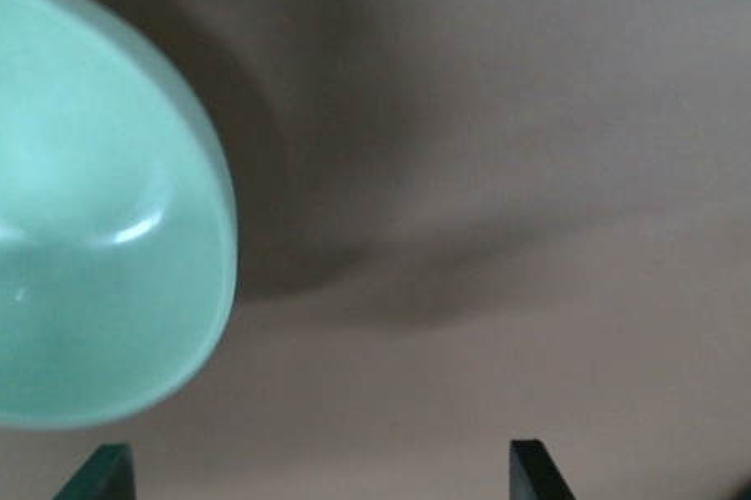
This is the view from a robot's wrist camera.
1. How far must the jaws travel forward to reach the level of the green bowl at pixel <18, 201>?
approx. 54 millimetres
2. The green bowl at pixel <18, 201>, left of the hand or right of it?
left
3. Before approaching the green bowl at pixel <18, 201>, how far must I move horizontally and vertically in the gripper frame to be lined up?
left: 104 millimetres; up: 60 millimetres
